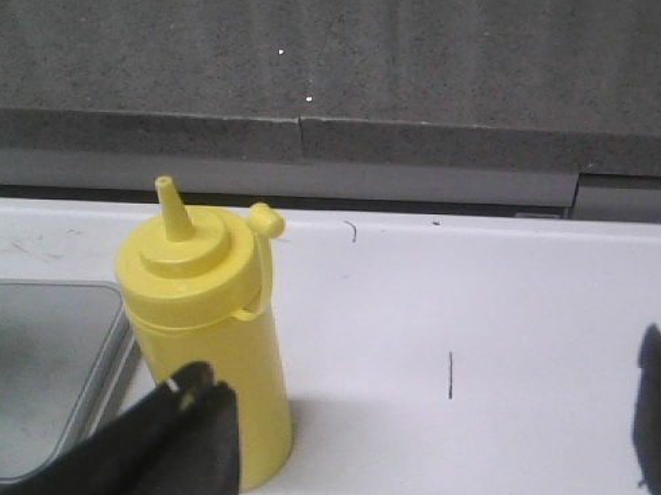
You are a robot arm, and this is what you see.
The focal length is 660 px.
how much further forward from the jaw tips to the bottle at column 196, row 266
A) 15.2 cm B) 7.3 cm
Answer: A
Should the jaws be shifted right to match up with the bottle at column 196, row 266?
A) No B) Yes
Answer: A
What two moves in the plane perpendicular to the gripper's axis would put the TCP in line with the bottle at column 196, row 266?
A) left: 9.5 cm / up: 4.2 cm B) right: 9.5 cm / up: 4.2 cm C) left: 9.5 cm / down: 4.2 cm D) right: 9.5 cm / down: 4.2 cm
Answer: C
